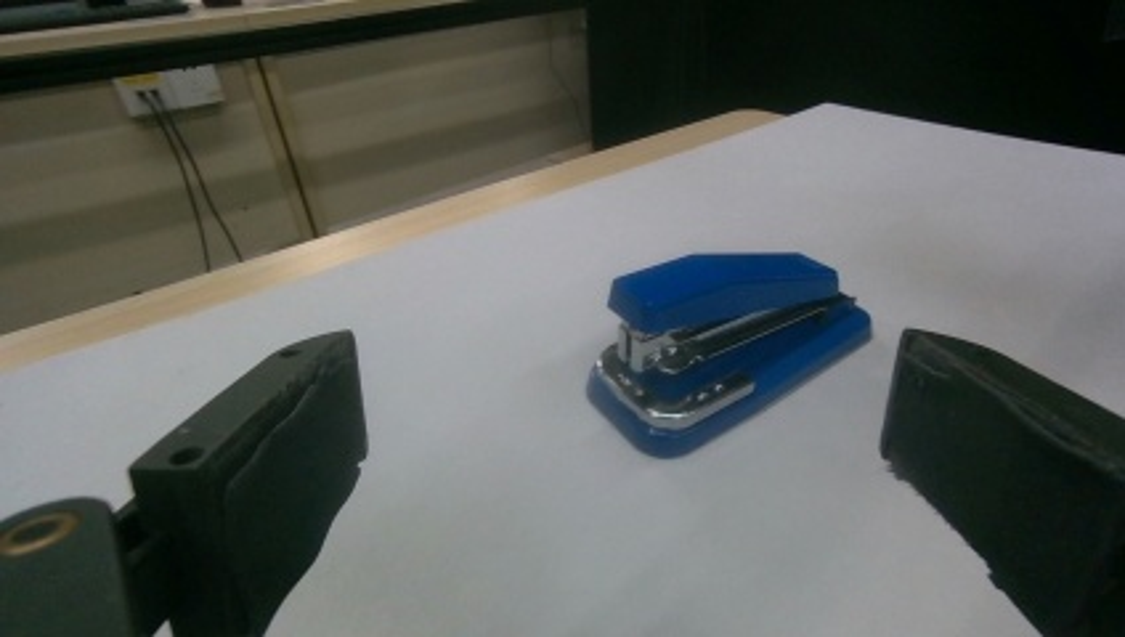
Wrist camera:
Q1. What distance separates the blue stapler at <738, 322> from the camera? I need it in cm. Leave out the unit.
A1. 24.0

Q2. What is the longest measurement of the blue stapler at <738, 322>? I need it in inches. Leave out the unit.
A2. 4.5

